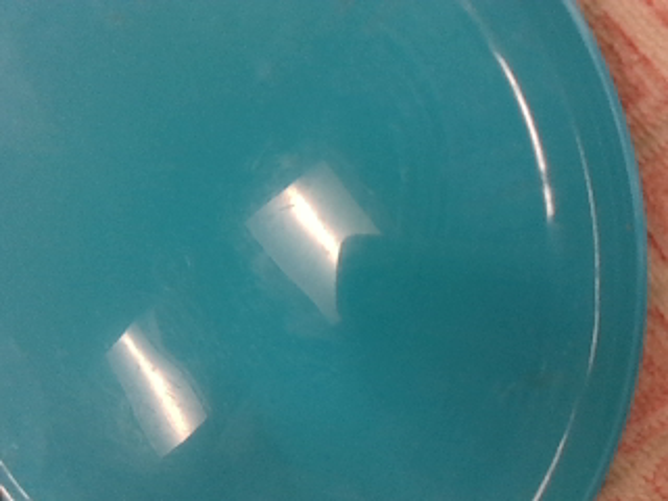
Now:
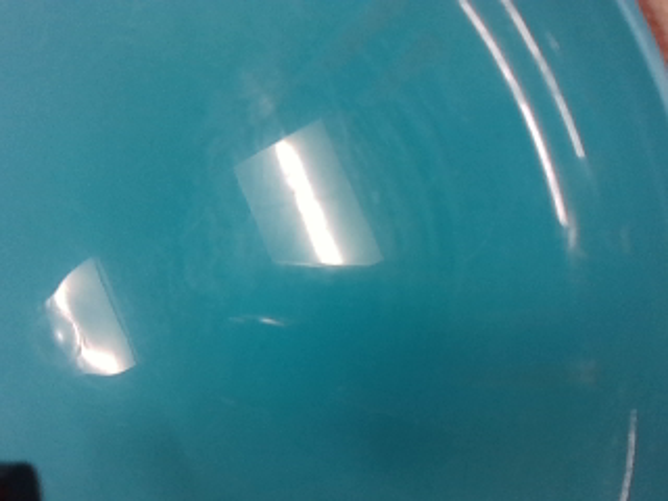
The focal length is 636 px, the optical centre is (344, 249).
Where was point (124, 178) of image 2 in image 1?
[200, 137]
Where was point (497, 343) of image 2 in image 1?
[483, 175]
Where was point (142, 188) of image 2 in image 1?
[215, 141]
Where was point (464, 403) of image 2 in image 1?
[469, 224]
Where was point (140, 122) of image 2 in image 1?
[205, 94]
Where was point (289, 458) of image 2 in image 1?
[356, 302]
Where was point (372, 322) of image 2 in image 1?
[395, 187]
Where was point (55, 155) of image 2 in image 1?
[147, 135]
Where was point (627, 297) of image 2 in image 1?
[560, 118]
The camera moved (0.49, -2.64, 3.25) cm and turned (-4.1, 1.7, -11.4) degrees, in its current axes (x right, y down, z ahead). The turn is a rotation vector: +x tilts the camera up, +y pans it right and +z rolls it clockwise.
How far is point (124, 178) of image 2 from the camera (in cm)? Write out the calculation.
Match in image 1: (200, 137)
Lens distortion: small
With the camera's turn undone = (200, 137) rotated by (4.1, -1.7, 11.4) degrees = (208, 60)
Disparity in y = 60 - 178 = -118 px
Pixels from centre = 60 - 249 = -189 px
Depth = (focal length × move down - pixels from centre × move ahead) / disparity = (636 × (-2.64) - (-189) × 3.25) / (-118) = (-1679.04 - (-614.25)) / (-118) = -1064.79 / (-118) = 9.0 cm
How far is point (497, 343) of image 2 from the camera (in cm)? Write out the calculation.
Match in image 1: (483, 175)
Lens distortion: small
With the camera's turn undone = (483, 175) rotated by (4.1, -1.7, 11.4) degrees = (481, 157)
Disparity in y = 157 - 343 = -186 px
Pixels from centre = 157 - 249 = -92 px
Depth = (focal length × move down - pixels from centre × move ahead) / disparity = (636 × (-2.64) - (-92) × 3.25) / (-186) = (-1679.04 - (-299)) / (-186) = -1380.04 / (-186) = 7.4 cm
